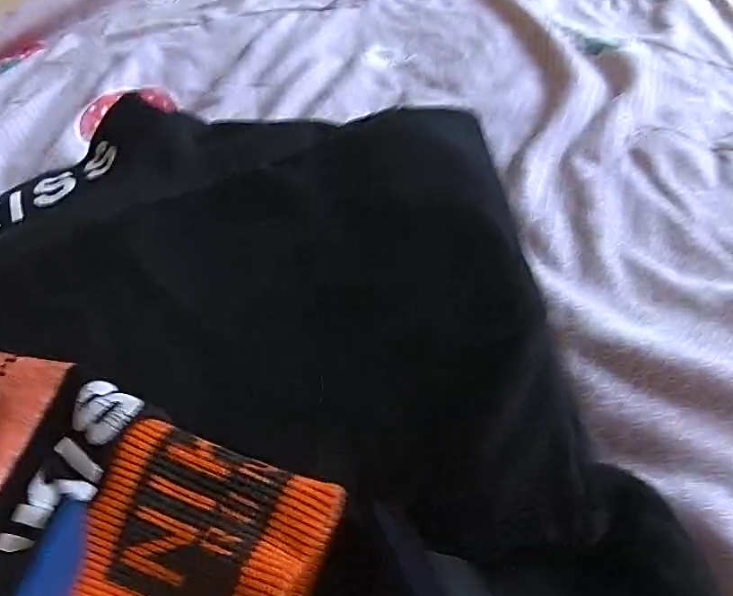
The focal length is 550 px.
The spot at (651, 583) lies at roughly 98mm from the camera.
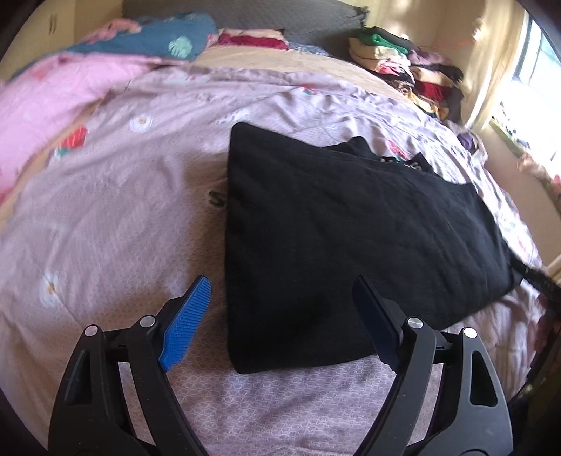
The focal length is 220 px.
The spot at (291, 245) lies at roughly 139mm from the camera.
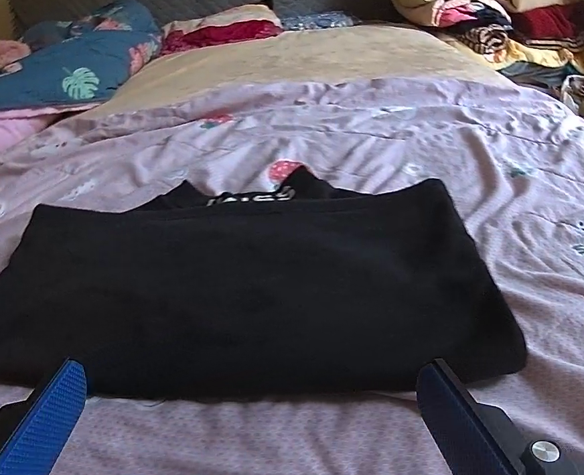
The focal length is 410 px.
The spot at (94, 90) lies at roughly 977mm from the camera.
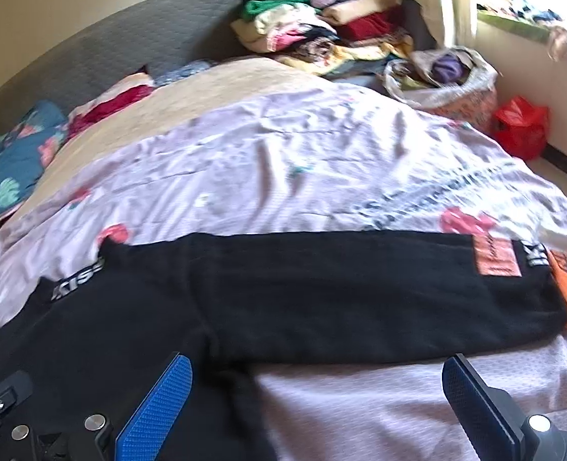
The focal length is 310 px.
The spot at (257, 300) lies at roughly 246mm from the camera.
